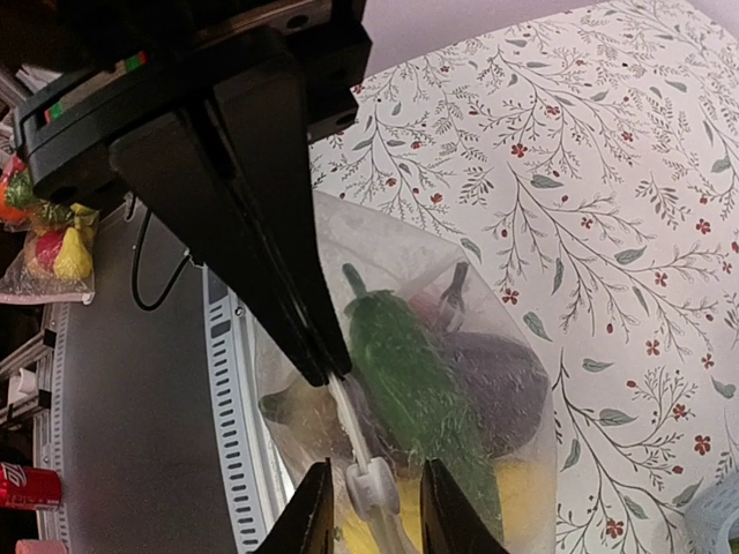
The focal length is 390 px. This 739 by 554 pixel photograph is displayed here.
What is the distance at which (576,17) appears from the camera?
0.445 meters

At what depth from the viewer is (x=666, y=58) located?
36.6 centimetres

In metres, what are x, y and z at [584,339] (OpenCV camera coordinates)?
(0.173, 0.052, 0.285)

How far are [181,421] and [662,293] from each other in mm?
490

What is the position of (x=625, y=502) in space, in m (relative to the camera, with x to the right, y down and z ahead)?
(0.192, 0.172, 0.219)

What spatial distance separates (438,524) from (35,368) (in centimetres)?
80.5

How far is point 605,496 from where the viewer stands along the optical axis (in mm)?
227

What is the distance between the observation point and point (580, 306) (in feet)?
0.974

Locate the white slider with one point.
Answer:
[367,492]

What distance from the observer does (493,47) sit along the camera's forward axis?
46.4cm

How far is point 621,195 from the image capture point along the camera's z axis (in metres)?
0.321

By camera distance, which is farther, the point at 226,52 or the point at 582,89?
the point at 582,89

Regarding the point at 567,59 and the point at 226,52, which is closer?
the point at 226,52

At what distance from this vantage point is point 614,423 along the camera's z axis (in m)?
0.249

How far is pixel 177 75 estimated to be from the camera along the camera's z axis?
0.071 metres

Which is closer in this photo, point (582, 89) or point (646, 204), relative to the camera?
point (646, 204)

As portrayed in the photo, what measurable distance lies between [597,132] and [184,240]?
16.68 inches

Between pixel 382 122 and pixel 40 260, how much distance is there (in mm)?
601
